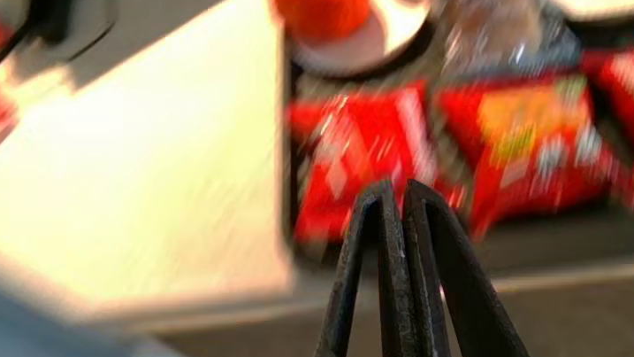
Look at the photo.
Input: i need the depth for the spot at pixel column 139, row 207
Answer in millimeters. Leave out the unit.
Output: 427
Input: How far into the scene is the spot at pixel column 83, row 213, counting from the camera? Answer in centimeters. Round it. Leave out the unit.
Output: 44
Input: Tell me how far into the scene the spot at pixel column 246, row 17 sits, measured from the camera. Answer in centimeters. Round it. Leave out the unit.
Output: 51
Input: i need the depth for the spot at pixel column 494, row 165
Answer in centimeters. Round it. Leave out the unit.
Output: 33
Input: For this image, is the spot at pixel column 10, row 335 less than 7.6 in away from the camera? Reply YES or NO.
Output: NO.
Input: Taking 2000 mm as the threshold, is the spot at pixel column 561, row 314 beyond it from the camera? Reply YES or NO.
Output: NO.
